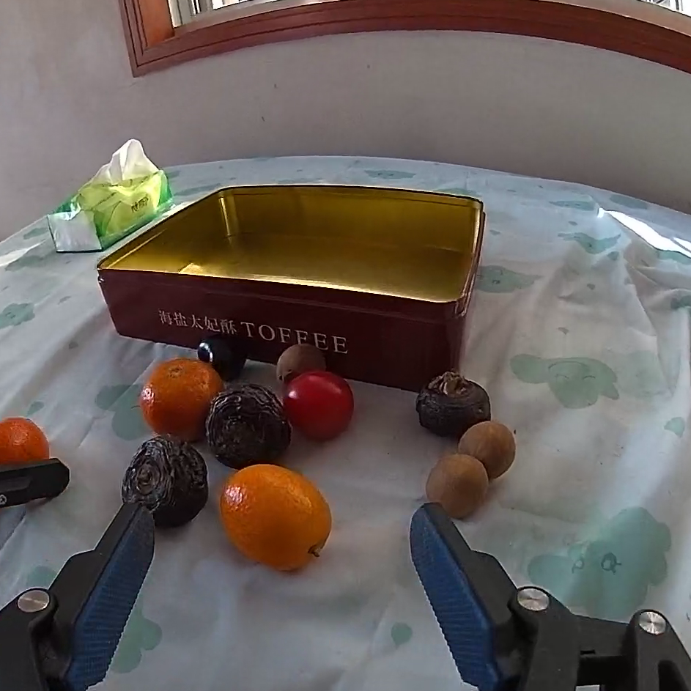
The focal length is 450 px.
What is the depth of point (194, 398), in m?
0.203
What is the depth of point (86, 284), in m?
0.391
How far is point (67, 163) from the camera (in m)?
1.121
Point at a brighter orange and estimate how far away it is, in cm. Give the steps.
Pixel: (277, 520)
Edge pixels: (221, 495), (326, 537)
Span in pixels = √((326 − 221)² + (537 − 495)²) = 113 px
True span ≈ 3.9 cm
Distance = focal length × true span / span in pixels = 450 × 3.9 / 113 = 15.5 cm
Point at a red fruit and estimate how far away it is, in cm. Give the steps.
Pixel: (318, 398)
Edge pixels: (283, 405), (353, 405)
Span in pixels = 353 − 283 = 70 px
True span ≈ 3.0 cm
Distance = focal length × true span / span in pixels = 450 × 3.0 / 70 = 19.3 cm
